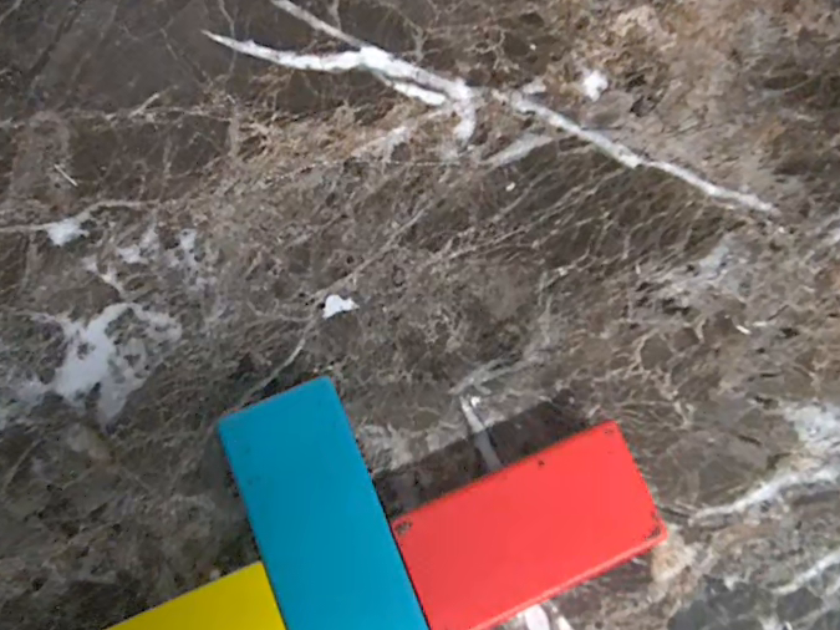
Whats the length of the red block at pixel x=555, y=519
A: 8 centimeters B: 4 centimeters C: 6 centimeters
C
Give the 3D distance separating the blue block at pixel x=347, y=603 and the red block at pixel x=555, y=519.
A: 3 centimeters B: 5 centimeters
B
